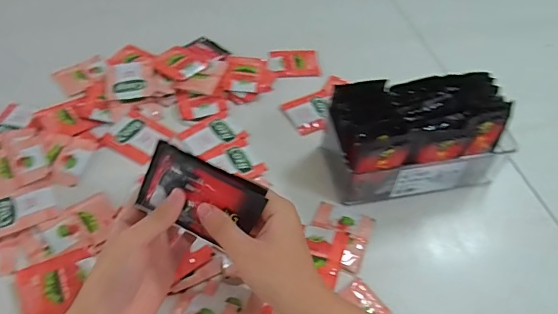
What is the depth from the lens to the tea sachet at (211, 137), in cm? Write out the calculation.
Edges: (179, 147), (236, 123)
Physical size across the line of sight ≈ 8.1 cm
Size in pixels = sqrt((236 - 179)^2 + (147 - 123)^2) = 62 px
Focal length ≈ 420 px
Depth = focal length * physical size / size in pixels = 420 * 8.1 / 62 = 54.9 cm
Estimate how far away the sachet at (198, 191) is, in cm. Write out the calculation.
Edges: (145, 173), (258, 225)
Physical size across the line of sight ≈ 10.6 cm
Size in pixels = sqrt((258 - 145)^2 + (225 - 173)^2) = 124 px
Depth = focal length * physical size / size in pixels = 420 * 10.6 / 124 = 35.9 cm
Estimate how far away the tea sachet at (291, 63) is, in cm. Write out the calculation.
Edges: (268, 64), (319, 63)
Physical size across the line of sight ≈ 8.1 cm
Size in pixels = sqrt((319 - 268)^2 + (64 - 63)^2) = 51 px
Depth = focal length * physical size / size in pixels = 420 * 8.1 / 51 = 66.7 cm
